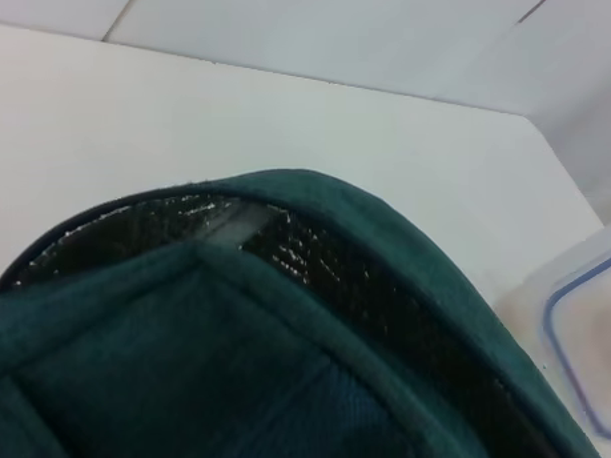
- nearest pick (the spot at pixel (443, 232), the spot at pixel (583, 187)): the spot at pixel (443, 232)
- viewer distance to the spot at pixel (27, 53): 455 millimeters
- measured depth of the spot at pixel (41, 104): 439 millimeters
